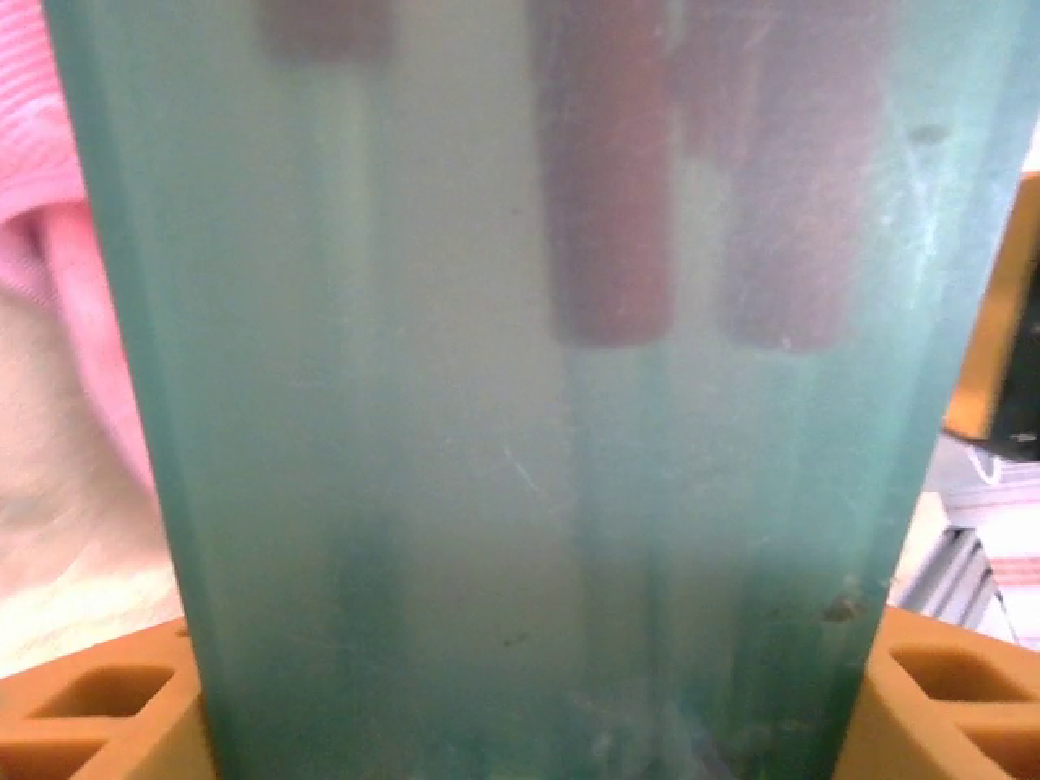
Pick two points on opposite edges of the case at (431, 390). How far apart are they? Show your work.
Physical size ≈ 6.4 cm
Opposite edges: (137, 390), (951, 390)
Size in pixels = 951 - 137 = 814 px
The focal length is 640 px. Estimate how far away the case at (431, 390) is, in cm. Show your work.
Depth = focal length · physical size / size in pixels = 640 · 6.4 / 814 = 5.0 cm
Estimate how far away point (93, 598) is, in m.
0.178
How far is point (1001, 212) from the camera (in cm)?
4.5
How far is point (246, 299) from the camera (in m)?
0.048
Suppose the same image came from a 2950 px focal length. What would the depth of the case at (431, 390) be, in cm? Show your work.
Depth = focal length · physical size / size in pixels = 2950 · 6.4 / 814 = 23.2 cm
